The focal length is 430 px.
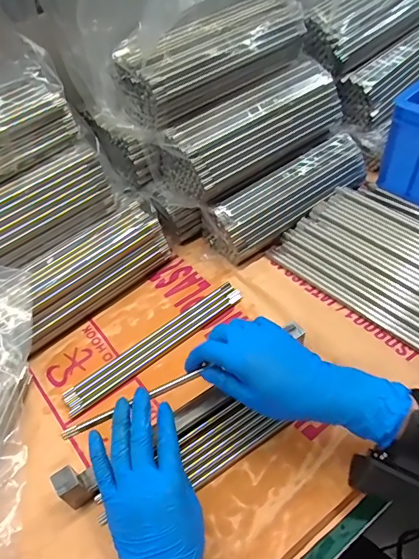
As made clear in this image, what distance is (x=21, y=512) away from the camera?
0.365 meters

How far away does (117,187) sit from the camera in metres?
0.575

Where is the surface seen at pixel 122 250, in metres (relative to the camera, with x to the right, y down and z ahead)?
(-0.105, -0.033, 0.525)

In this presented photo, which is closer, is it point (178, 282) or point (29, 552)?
point (29, 552)

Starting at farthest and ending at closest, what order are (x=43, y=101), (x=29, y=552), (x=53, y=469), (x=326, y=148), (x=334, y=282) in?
(x=326, y=148)
(x=334, y=282)
(x=43, y=101)
(x=53, y=469)
(x=29, y=552)

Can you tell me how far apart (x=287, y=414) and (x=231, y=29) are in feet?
1.500

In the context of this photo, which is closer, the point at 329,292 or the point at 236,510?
the point at 236,510

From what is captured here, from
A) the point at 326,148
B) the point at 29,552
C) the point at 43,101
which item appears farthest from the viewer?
the point at 326,148

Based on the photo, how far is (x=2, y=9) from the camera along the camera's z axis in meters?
0.501

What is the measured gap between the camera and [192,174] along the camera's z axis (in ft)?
1.675

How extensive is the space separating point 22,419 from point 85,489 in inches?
4.30

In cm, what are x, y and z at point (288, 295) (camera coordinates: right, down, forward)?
(9.5, 2.1, 52.8)

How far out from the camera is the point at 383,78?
0.637 metres

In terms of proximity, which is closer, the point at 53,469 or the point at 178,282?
the point at 53,469

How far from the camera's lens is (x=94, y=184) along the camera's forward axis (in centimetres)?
52.1

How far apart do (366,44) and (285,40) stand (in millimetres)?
120

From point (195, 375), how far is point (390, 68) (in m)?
0.531

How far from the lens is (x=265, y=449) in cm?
40.0

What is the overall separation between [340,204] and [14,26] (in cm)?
44.2

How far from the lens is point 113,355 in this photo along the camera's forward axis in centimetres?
48.8

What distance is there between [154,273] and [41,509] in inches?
11.81

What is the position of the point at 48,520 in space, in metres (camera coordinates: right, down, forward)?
(-0.143, 0.215, 0.364)

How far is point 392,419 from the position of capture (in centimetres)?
32.5
